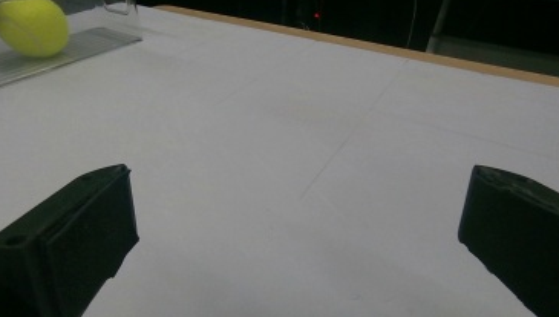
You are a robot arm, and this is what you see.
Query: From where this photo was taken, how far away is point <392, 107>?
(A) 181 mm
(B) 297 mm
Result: (B) 297 mm
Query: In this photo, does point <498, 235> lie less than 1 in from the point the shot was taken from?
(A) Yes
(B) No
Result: (B) No
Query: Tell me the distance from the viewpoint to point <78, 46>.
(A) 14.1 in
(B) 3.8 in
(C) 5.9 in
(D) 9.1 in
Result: (A) 14.1 in
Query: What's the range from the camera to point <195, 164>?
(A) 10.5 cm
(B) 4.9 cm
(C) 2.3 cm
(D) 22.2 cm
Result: (D) 22.2 cm
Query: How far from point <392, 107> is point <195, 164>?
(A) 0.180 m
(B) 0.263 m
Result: (A) 0.180 m
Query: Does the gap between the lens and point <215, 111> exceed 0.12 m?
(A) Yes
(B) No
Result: (A) Yes
